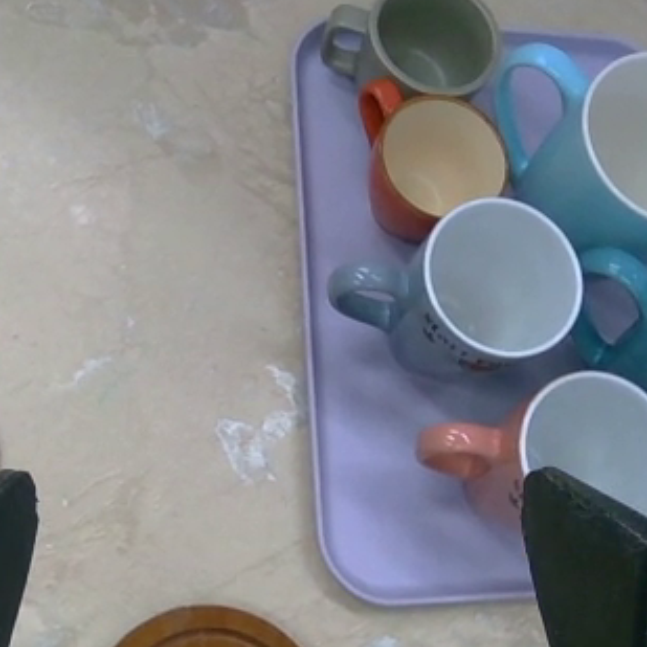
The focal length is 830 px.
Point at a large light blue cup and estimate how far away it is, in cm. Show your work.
Position in the image: (643, 166)
Opposite edges: (618, 246), (632, 56)
Size in pixels = sqrt((632 - 618)^2 + (246 - 56)^2) = 191 px
Real size ≈ 8.3 cm
Depth = focal length * real size / size in pixels = 830 * 8.3 / 191 = 36.1 cm
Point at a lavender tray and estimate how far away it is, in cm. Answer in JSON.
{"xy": [398, 526], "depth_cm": 39.3}
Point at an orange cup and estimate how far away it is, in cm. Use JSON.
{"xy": [440, 153], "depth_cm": 38.3}
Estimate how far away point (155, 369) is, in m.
0.391
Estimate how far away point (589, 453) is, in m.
0.369
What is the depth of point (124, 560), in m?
0.369
